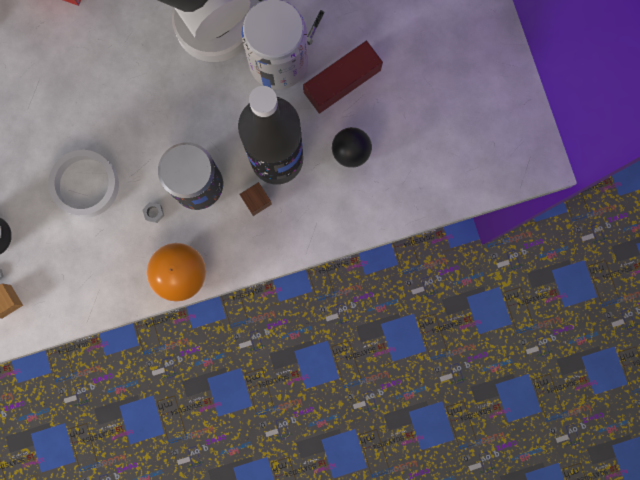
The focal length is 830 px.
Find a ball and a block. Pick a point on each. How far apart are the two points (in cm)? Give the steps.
Ball: pixel (351, 147), depth ≈ 113.8 cm
Block: pixel (342, 77), depth ≈ 116.3 cm
Difference across the image ≈ 10.2 cm
Depth difference = 116.3 − 113.8 = 2.5 cm
Total distance = √(difference across the image² + depth difference²) = √(10.2² + 2.5²) = 10.5 cm
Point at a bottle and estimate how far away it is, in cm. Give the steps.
Position in the image: (271, 136)
Edges: (240, 138), (300, 132)
Apparent span = √((300 − 240)² + (138 − 132)²) = 60 px
Actual span ≈ 7.3 cm
Distance = focal length × actual span / apparent span = 830 × 7.3 / 60 = 101.0 cm
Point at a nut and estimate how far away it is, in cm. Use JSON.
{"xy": [147, 210], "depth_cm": 117.4}
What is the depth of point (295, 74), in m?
1.158
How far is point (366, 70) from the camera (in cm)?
116.5
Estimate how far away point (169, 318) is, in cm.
187.9
